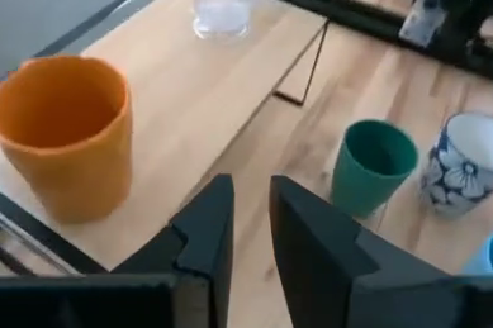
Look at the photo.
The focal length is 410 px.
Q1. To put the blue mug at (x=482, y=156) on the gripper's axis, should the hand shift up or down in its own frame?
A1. down

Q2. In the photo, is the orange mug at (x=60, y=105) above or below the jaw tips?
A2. above

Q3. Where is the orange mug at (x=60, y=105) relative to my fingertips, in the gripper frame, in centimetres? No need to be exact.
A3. left by 13 centimetres, down by 4 centimetres and forward by 19 centimetres

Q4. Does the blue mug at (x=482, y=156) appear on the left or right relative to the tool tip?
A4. right

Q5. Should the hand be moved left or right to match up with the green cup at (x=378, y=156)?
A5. right

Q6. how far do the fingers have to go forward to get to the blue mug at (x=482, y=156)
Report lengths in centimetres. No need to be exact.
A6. 30 centimetres

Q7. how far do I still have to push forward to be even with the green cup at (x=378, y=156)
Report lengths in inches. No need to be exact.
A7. 13 inches

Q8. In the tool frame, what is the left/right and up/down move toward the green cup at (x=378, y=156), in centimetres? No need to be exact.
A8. right by 18 centimetres and down by 15 centimetres

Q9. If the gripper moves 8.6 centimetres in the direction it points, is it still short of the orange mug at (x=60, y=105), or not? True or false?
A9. true

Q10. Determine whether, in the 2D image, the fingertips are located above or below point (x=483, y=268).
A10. above

